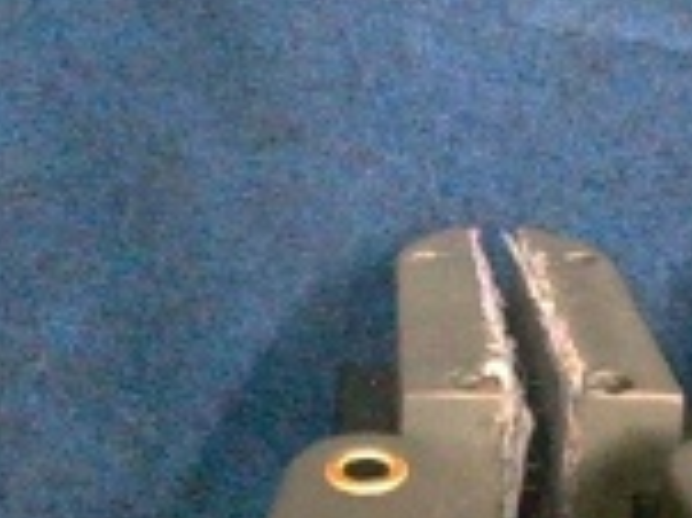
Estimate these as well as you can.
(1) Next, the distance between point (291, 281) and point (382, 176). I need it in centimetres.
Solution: 1.6 cm
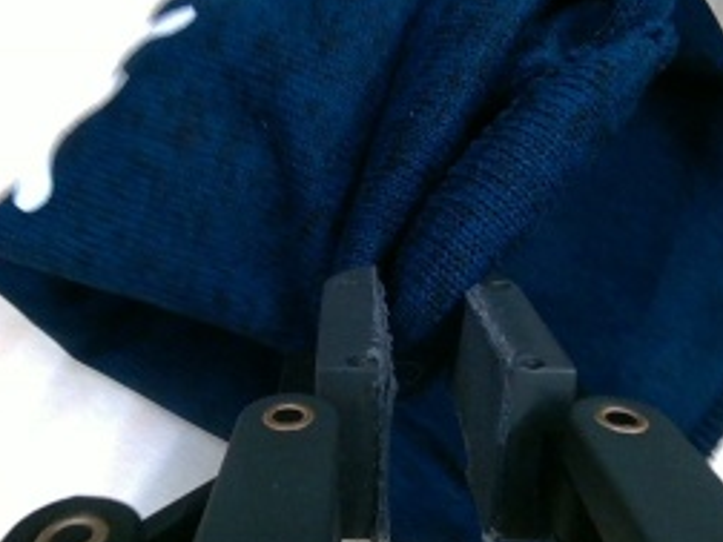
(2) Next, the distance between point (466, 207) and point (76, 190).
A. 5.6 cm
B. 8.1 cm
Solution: B
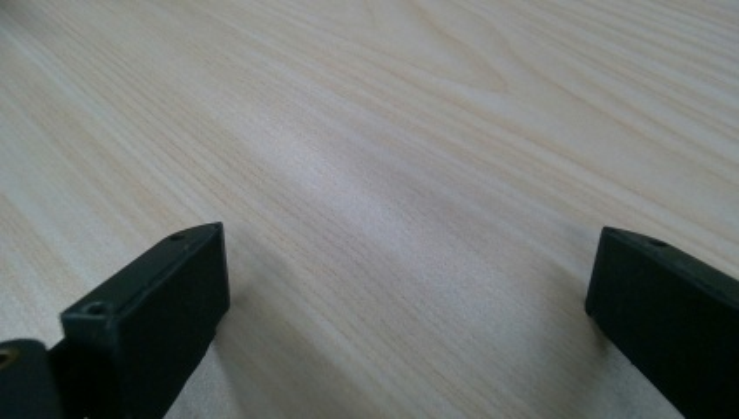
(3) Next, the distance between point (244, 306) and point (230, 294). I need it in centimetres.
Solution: 0.6 cm
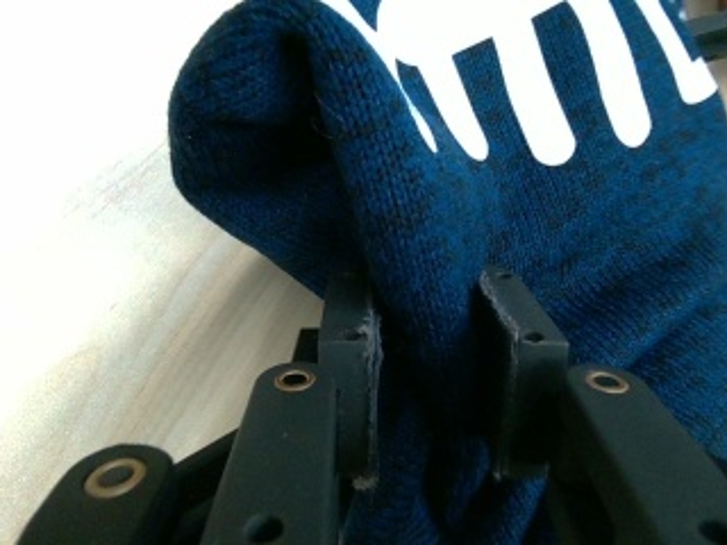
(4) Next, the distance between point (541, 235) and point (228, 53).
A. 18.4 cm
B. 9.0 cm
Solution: B
